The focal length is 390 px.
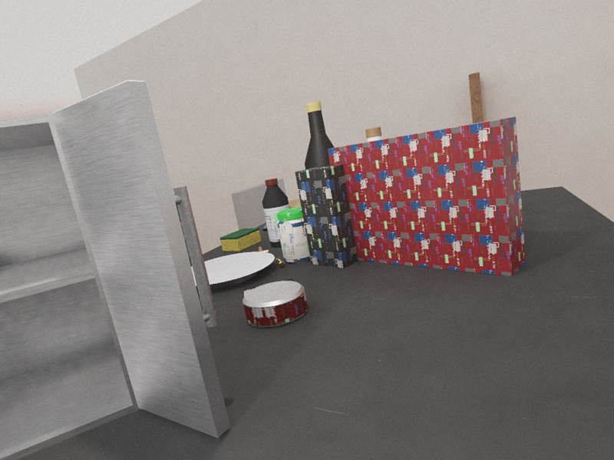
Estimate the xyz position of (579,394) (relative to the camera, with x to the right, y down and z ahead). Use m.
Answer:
(0.204, 0.124, 0.294)

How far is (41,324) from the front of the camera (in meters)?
0.484

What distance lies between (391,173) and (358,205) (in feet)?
0.298

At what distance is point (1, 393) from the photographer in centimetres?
44.2

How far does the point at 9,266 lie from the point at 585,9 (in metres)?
2.880

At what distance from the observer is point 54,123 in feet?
1.052

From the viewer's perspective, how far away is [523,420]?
279 mm

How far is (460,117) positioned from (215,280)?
2452mm

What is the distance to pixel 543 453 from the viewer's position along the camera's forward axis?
250 millimetres

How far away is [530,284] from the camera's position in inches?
19.49

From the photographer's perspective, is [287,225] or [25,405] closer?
[25,405]

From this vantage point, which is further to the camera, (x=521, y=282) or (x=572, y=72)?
(x=572, y=72)

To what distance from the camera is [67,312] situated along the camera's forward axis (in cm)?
49.5

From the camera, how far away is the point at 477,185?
52.7cm

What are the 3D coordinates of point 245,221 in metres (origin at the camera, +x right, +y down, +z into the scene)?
(-0.306, -0.044, 1.967)

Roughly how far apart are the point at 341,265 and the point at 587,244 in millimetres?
378

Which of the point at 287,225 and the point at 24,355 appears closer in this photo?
the point at 24,355
